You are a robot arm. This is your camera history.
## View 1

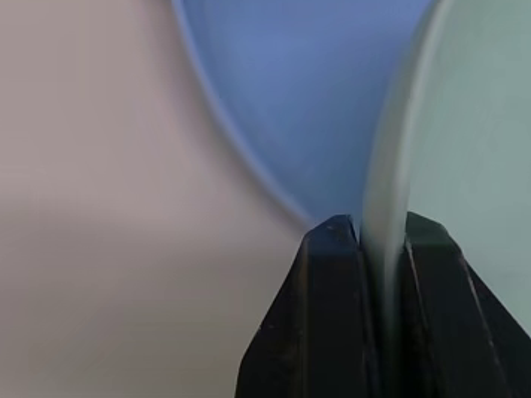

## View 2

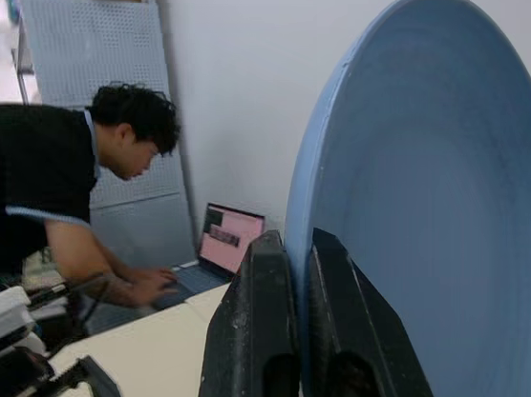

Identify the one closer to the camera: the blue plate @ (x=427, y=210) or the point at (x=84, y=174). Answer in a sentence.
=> Depth-wise, of the blue plate @ (x=427, y=210) and the point at (x=84, y=174), the nearer is the blue plate @ (x=427, y=210).
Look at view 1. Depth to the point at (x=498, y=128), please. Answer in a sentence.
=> The estimated depth of the point at (x=498, y=128) from the camera is 131 mm.
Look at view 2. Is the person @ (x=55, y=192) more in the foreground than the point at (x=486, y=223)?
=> Nope.
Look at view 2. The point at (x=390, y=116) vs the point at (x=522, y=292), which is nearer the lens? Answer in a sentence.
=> Of the point at (x=390, y=116) and the point at (x=522, y=292), nearest the camera position is the point at (x=390, y=116).
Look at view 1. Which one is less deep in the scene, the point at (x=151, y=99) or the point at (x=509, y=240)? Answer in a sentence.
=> The nearer to the camera, of the point at (x=151, y=99) and the point at (x=509, y=240), is the point at (x=509, y=240).
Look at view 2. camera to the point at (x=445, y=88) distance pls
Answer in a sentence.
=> The distance between the lens and the point at (x=445, y=88) is 157 mm.
